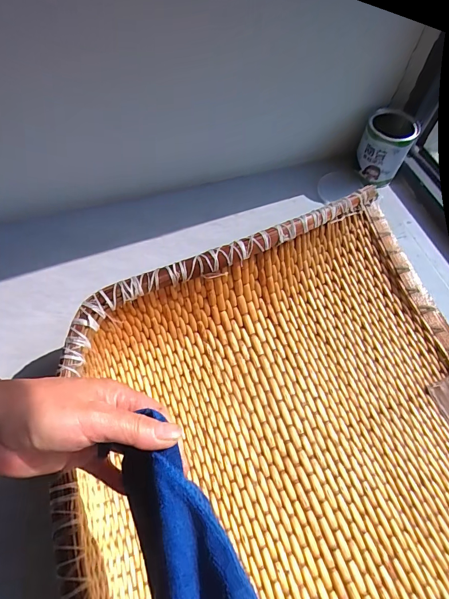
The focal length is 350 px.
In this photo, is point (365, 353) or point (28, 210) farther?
point (28, 210)

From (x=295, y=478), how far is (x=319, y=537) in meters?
0.06

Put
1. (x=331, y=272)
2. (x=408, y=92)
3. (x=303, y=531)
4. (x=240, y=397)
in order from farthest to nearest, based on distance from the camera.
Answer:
1. (x=408, y=92)
2. (x=331, y=272)
3. (x=240, y=397)
4. (x=303, y=531)

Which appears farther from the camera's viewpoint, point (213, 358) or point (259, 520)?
point (213, 358)

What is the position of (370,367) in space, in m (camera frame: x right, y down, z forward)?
(0.201, 0.093, 0.480)

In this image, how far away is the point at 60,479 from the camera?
0.31 meters

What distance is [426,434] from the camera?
441 mm

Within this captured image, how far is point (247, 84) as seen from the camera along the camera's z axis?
0.42m

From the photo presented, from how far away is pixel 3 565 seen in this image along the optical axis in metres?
0.39

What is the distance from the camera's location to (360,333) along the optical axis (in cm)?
50.3

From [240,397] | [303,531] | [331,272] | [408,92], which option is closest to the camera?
[303,531]

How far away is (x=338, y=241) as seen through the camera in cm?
53.3

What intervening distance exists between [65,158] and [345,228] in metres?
0.41

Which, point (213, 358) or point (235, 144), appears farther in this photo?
point (235, 144)

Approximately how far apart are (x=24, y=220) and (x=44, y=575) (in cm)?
51.0

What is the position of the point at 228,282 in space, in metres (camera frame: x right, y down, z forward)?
(0.005, -0.023, 0.476)

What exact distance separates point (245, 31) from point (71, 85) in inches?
6.47

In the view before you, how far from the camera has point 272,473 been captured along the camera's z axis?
1.373 feet

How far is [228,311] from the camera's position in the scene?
496 millimetres

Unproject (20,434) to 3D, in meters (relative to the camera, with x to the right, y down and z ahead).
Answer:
(-0.118, 0.078, 0.203)

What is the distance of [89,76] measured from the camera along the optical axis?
0.944 feet

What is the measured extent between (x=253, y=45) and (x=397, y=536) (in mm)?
547

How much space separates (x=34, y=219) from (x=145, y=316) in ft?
1.03
